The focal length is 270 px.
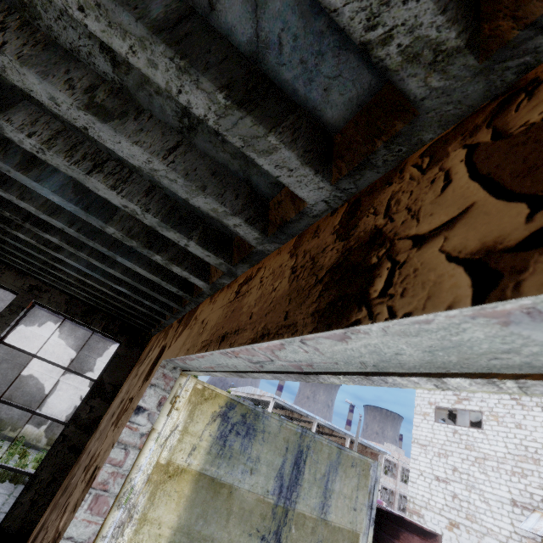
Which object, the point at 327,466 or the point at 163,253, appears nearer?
the point at 163,253

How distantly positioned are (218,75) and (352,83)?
1.50 feet

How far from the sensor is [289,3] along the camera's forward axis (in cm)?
81

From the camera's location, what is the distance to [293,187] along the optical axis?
3.79 feet

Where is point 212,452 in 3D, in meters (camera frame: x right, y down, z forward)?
(-0.60, 1.83, 2.74)

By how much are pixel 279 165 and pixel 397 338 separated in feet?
2.58

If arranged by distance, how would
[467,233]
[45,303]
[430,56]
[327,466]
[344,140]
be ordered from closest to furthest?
[467,233] < [430,56] < [344,140] < [327,466] < [45,303]

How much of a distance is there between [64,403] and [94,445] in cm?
1155

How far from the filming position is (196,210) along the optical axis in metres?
1.82

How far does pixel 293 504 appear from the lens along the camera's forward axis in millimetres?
2895

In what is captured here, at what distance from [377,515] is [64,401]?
14482mm

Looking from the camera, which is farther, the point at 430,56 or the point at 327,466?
the point at 327,466

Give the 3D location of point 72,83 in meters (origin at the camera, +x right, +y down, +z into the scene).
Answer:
(-0.87, -0.83, 1.19)

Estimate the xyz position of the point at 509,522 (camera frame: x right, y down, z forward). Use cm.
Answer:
(1140, 1200, 1300)

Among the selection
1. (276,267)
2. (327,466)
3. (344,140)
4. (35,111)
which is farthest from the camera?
(327,466)

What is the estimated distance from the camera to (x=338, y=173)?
1.05 m

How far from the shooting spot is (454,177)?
65cm

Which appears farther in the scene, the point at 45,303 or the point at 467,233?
the point at 45,303

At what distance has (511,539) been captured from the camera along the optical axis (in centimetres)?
1267

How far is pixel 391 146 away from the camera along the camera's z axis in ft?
2.88

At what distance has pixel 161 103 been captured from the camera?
4.07ft

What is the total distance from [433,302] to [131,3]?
46.9 inches

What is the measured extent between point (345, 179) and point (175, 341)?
2.47 metres
